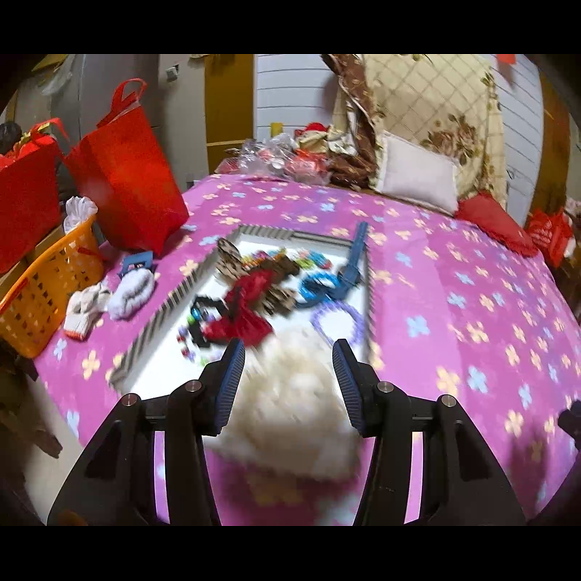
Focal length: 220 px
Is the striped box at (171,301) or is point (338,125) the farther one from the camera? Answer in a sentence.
From the camera's viewpoint, the farther of the striped box at (171,301) and point (338,125) is point (338,125).
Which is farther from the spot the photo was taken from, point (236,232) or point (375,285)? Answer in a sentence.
Between point (236,232) and point (375,285), the greater distance from the camera belongs to point (236,232).
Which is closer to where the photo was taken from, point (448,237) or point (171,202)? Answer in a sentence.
Out of point (448,237) and point (171,202), closest to the camera is point (171,202).
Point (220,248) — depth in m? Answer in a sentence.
In this image, the depth of point (220,248) is roughly 0.292 metres.
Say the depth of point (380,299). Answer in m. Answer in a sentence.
Along the camera's viewing axis, point (380,299) is 0.296 metres out.
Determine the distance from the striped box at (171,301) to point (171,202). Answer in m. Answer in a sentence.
The straight-line distance between the striped box at (171,301) and point (171,202) is 0.206 metres.
